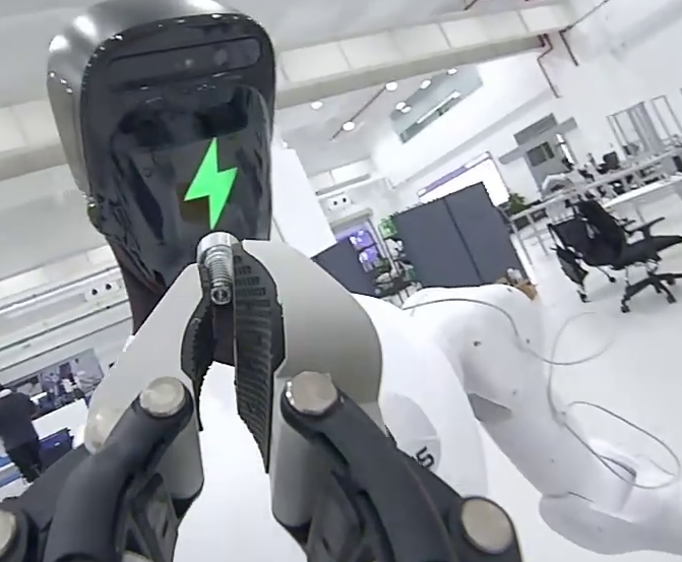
depth to the point at x=477, y=429 - 38.0 cm
farther object (the point at x=608, y=363 | the point at x=241, y=136) - the point at x=608, y=363
lens-to-point at x=145, y=90 distance - 30.6 cm
farther from viewpoint the point at x=209, y=230 vs the point at x=550, y=422 - the point at x=550, y=422
measured depth of the point at x=443, y=168 - 728.1 cm
Distance (the point at x=209, y=230, the point at x=443, y=168) - 724.6 cm
true distance the point at x=145, y=90 to the point at x=550, y=422 - 49.4 cm
